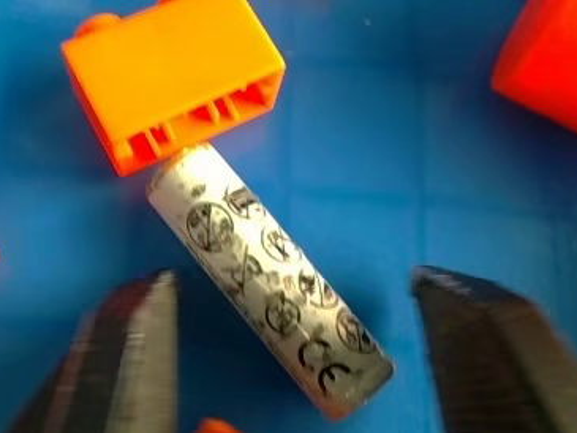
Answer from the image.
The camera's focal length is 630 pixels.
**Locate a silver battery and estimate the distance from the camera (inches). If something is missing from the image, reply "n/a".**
(x=271, y=280), 4 inches

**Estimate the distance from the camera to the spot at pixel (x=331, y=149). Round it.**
5 inches

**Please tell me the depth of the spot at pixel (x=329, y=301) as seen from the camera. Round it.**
4 inches

